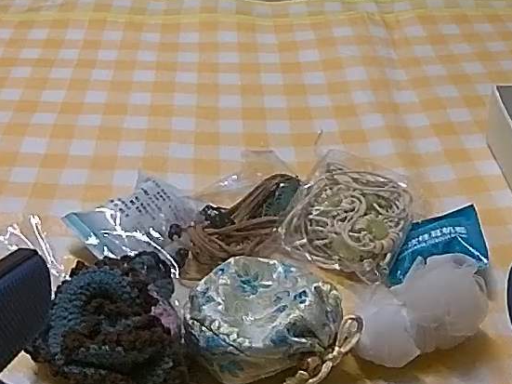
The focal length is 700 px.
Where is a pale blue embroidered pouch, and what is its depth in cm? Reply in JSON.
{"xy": [263, 318], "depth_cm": 31.5}
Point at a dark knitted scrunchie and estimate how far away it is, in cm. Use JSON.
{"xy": [114, 332], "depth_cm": 29.4}
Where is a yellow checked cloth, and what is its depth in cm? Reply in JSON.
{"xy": [114, 104], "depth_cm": 57.3}
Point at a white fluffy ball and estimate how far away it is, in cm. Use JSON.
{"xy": [426, 313], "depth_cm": 33.5}
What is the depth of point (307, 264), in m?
0.422
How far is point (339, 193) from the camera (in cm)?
43.6
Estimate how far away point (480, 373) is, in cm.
33.9
